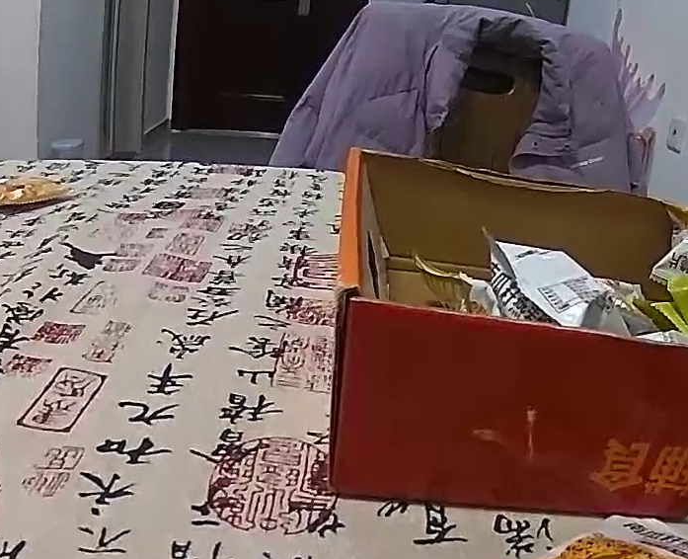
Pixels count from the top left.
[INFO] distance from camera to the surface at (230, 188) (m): 0.599
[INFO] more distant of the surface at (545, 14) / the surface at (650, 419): surface at (545, 14)
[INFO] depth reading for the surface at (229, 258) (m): 0.441
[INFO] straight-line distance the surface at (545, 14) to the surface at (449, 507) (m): 3.051
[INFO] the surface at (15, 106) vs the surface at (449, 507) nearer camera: surface at (449, 507)
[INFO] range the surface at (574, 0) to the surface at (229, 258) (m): 2.827
